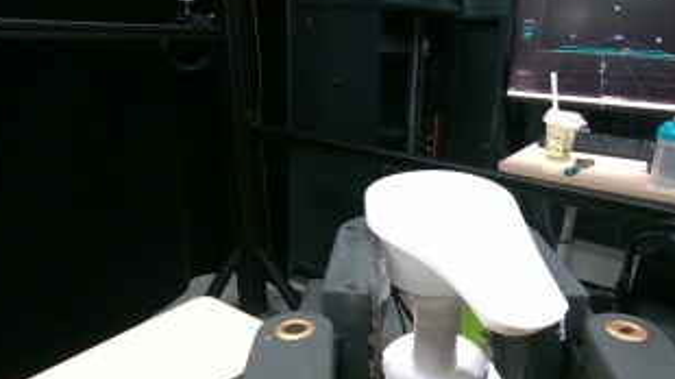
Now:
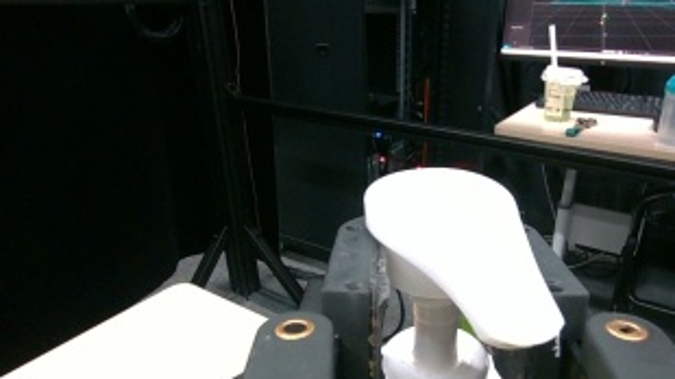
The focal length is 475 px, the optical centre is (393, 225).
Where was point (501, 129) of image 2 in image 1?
[504, 166]
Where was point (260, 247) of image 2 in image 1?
[270, 269]
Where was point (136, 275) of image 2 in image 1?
[150, 291]
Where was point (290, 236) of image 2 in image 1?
[299, 260]
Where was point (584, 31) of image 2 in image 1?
[585, 78]
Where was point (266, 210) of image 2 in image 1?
[278, 234]
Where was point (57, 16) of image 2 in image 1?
[99, 48]
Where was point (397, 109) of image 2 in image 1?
[407, 143]
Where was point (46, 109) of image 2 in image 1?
[82, 132]
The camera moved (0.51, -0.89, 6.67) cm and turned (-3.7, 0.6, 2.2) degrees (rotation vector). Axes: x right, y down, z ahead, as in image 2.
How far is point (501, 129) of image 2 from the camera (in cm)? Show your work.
In image 1: (504, 166)
Lens distortion: small
With the camera's turn undone = (504, 166) rotated by (3.7, -0.6, -2.2) degrees = (497, 131)
Shift in x = 497 - 501 = -4 px, too small to triangulate
Estimated depth ≈ 116.8 cm
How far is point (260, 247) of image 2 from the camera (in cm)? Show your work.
In image 1: (270, 269)
Lens distortion: small
With the camera's turn undone = (270, 269) rotated by (3.7, -0.6, -2.2) degrees = (266, 243)
Shift in x = 266 - 260 = 6 px, too small to triangulate
Estimated depth ≈ 168.6 cm
